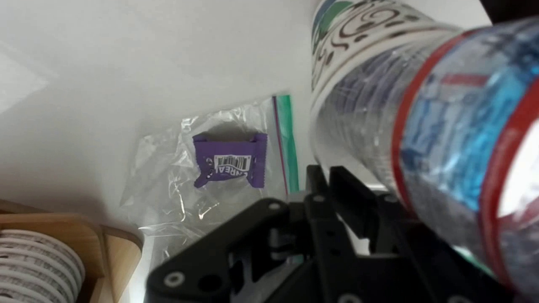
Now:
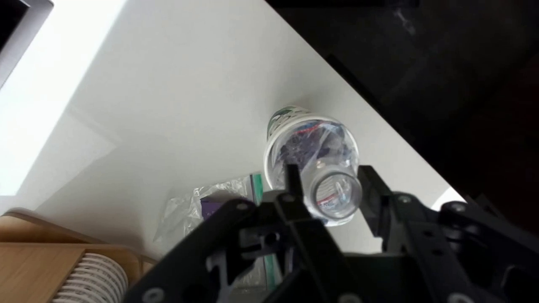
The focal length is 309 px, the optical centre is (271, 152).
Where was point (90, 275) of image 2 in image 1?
[9, 268]
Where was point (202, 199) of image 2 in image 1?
[196, 137]
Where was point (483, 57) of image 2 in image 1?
out of view
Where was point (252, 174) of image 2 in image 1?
[275, 95]
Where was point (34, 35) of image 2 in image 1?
out of view
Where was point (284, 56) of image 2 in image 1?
out of view
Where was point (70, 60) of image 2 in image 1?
out of view
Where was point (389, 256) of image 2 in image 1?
on the gripper
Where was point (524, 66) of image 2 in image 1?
out of view
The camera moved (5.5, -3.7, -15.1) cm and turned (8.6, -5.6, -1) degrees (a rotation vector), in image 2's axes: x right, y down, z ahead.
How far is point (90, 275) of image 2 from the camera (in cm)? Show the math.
In image 1: (9, 268)
Lens distortion: small
Without the rotation = (9, 268) rotated by (-8.6, 5.6, 1) degrees = (40, 309)
Parallax in x = 40 - 90 = -50 px
Pixels from centre = 40 - 271 = -231 px
Depth = (focal length × move right - pixels from centre × move ahead) / parallax = (309 × 5.5 - (-231) × (-15.1)) / (-50) = (1699.5 - 3488.1) / (-50) = -1788.6 / (-50) = 35.8 cm
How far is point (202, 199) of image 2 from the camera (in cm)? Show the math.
In image 1: (196, 137)
Lens distortion: small
Without the rotation = (196, 137) rotated by (-8.6, 5.6, 1) degrees = (227, 182)
Parallax in x = 227 - 202 = 25 px
Pixels from centre = 227 - 271 = -44 px
Depth = (focal length × move right - pixels from centre × move ahead) / parallax = (309 × 5.5 - (-44) × (-15.1)) / 25 = (1699.5 - 664.4) / 25 = 1035.1 / 25 = 41.4 cm
